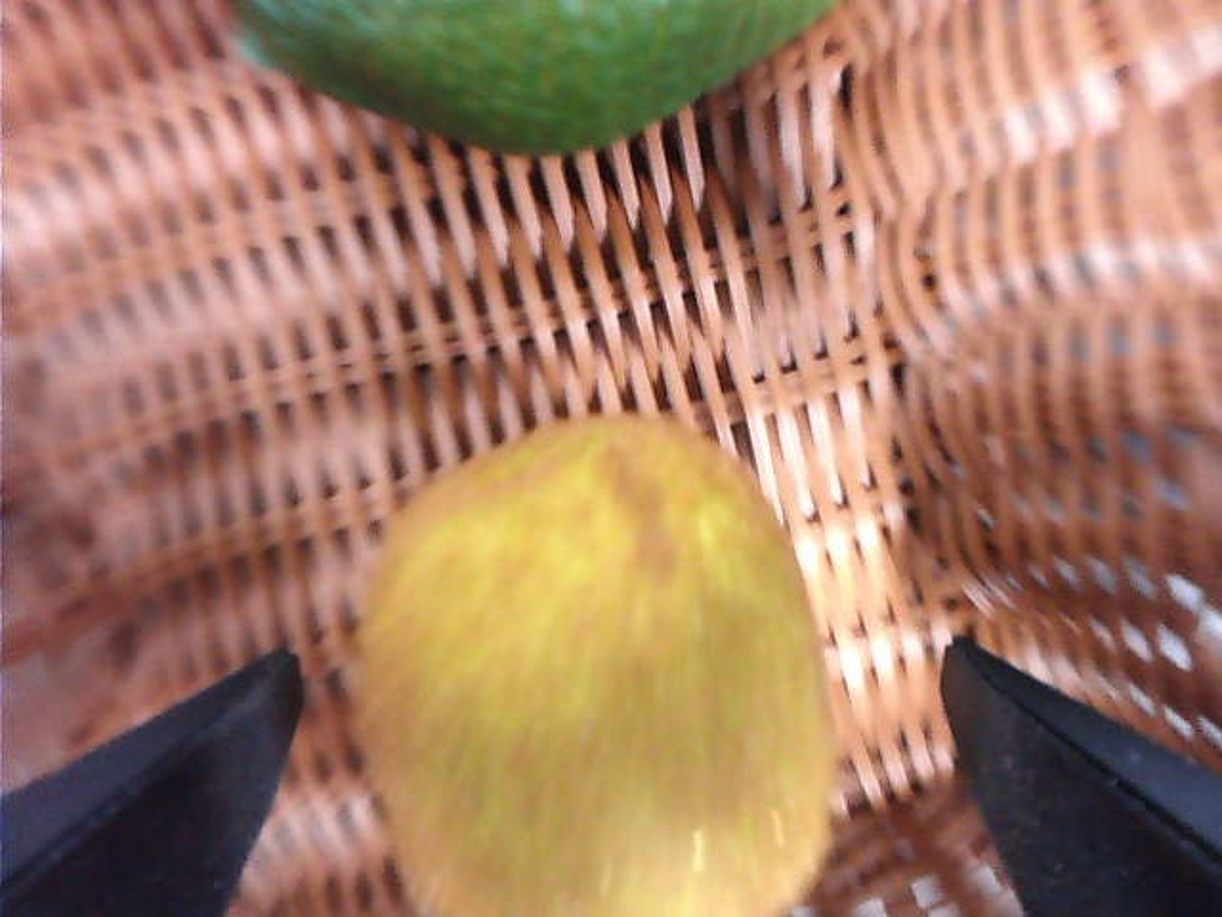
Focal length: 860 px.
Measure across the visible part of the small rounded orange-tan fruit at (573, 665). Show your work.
Real size ≈ 5.6 cm
Edge pixels: (350, 665), (823, 665)
Apparent size = 823 − 350 = 473 px
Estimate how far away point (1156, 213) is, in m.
0.092
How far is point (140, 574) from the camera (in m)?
0.137
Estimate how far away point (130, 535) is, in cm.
13.6
